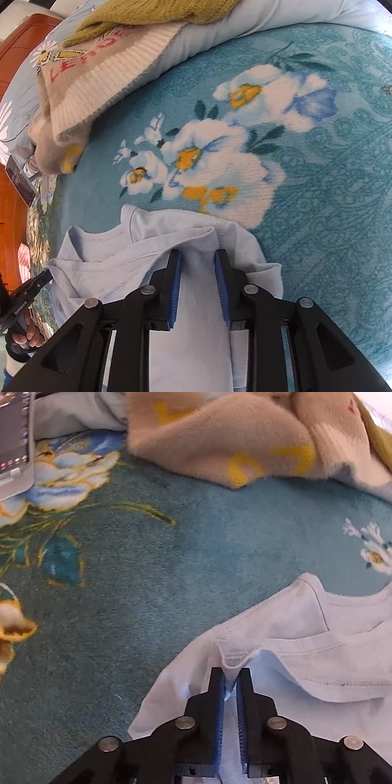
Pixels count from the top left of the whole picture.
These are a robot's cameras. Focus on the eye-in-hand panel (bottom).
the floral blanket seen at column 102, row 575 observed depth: 172 millimetres
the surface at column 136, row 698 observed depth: 136 millimetres
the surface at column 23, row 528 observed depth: 183 millimetres
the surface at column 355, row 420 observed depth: 187 millimetres
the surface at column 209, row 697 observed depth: 92 millimetres
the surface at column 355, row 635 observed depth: 175 millimetres
